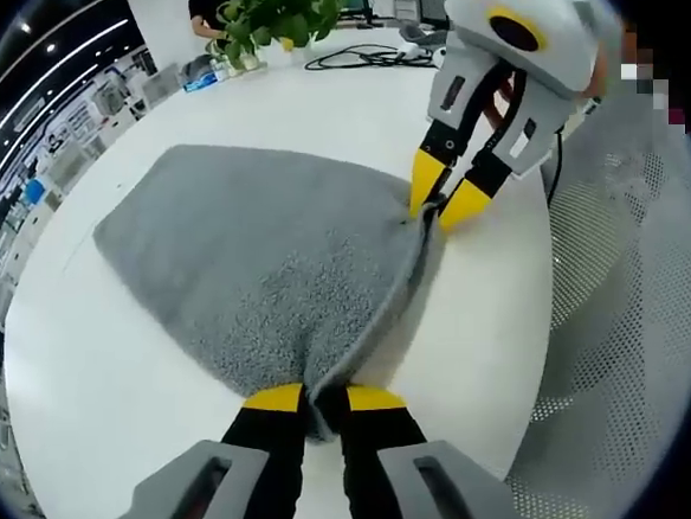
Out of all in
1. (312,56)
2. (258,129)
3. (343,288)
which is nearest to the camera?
(343,288)

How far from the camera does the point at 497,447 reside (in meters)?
0.090

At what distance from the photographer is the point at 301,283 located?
15.3 cm

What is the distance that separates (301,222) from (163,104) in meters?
1.036

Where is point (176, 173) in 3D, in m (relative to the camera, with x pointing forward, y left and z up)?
(0.249, 0.209, 0.111)

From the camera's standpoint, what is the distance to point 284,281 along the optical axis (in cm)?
15.4

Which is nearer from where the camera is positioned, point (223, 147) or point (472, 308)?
point (472, 308)

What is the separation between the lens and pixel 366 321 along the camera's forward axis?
0.136 meters

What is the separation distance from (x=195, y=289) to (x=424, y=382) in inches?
6.40

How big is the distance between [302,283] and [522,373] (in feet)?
0.487

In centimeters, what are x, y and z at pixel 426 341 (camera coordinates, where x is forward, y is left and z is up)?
(13.1, -4.6, -4.6)

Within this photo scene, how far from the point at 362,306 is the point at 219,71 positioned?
2.799 ft

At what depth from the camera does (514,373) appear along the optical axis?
0.111 m

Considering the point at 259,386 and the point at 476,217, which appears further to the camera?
the point at 476,217

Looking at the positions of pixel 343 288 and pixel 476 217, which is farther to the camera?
pixel 476 217

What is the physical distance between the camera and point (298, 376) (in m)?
0.123

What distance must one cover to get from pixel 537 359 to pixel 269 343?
0.541 ft

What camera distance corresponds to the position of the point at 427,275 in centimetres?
15.3

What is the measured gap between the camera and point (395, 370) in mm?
125

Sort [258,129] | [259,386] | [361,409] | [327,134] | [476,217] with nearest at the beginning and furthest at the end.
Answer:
[361,409], [259,386], [476,217], [327,134], [258,129]

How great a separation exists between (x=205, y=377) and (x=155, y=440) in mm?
72

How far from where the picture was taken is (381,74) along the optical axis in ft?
1.262

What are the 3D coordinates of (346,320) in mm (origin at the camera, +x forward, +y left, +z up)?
(138, 0, -34)
